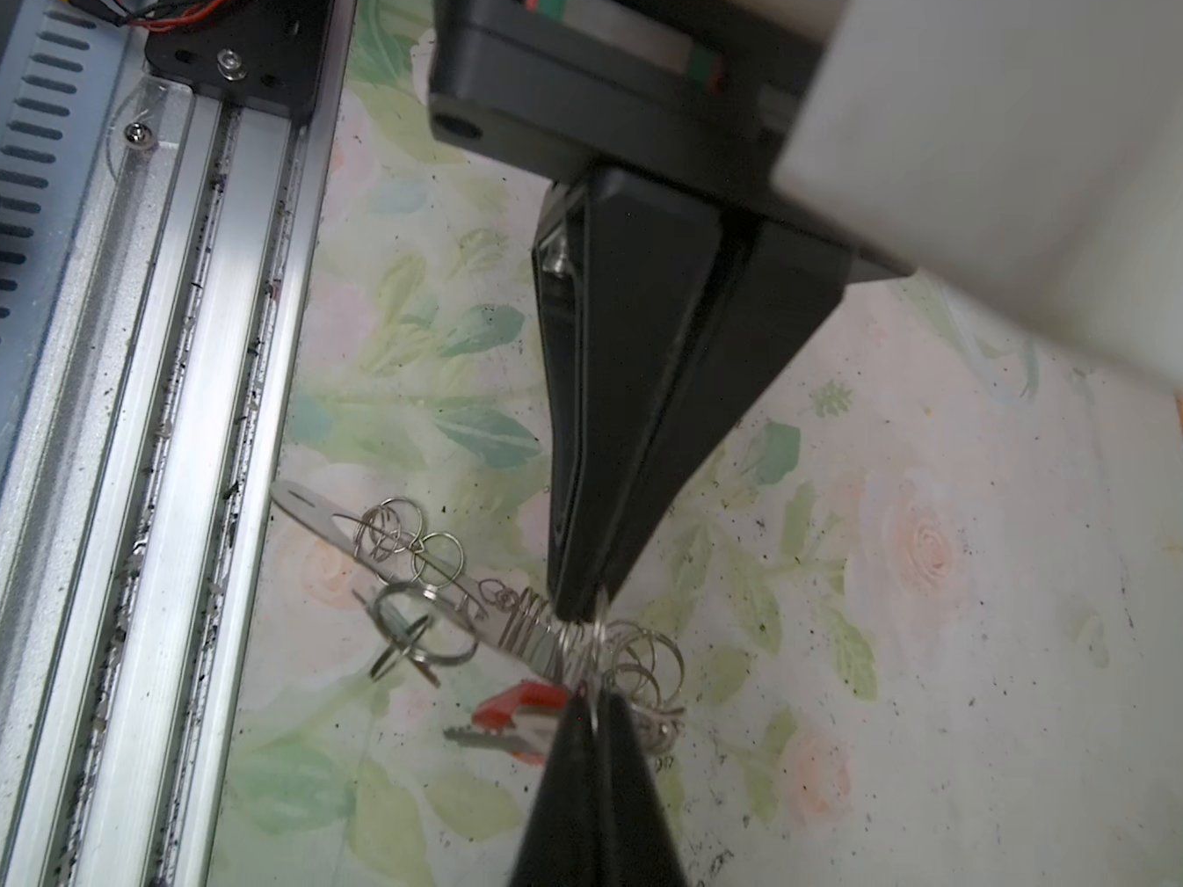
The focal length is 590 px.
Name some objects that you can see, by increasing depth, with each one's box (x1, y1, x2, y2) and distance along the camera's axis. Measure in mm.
silver metal strip: [4, 97, 221, 887], 203 mm
silver metal strip: [71, 111, 291, 887], 219 mm

